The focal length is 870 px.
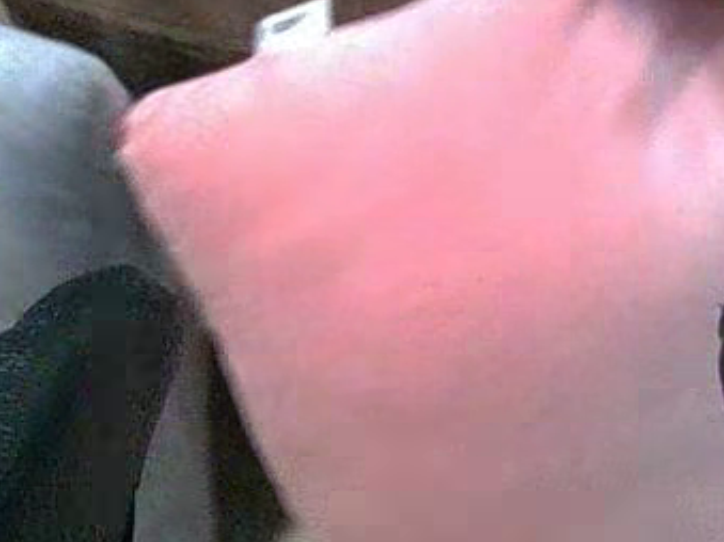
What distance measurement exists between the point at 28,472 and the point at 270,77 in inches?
10.07

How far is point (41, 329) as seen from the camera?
0.077 meters

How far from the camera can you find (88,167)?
34.5 centimetres

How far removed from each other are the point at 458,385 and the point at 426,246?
0.169 ft

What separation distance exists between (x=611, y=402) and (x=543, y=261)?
0.183ft

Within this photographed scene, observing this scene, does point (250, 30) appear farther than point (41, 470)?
Yes

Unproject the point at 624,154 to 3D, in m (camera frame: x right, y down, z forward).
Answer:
(0.082, -0.036, 0.267)

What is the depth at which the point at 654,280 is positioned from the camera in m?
0.271

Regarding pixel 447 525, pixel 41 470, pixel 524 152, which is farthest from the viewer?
pixel 447 525

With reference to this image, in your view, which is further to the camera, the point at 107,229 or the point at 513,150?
the point at 107,229

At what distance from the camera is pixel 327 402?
33.4 centimetres

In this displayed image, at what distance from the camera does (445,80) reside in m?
0.282

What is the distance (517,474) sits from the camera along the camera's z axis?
0.319 meters

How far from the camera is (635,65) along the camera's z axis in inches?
10.30

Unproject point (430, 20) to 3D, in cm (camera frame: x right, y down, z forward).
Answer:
(2.3, -8.3, 28.5)

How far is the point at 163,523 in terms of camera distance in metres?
0.470

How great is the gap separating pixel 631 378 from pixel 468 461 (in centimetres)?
7.0

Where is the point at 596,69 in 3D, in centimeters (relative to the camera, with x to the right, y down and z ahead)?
(7.3, -6.2, 26.5)

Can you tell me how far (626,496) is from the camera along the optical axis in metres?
0.312

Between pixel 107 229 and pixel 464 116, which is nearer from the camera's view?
pixel 464 116

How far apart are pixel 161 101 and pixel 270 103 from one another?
4.8 centimetres

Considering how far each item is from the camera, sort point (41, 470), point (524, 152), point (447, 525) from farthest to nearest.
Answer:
point (447, 525) → point (524, 152) → point (41, 470)

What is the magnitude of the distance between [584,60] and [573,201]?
44mm
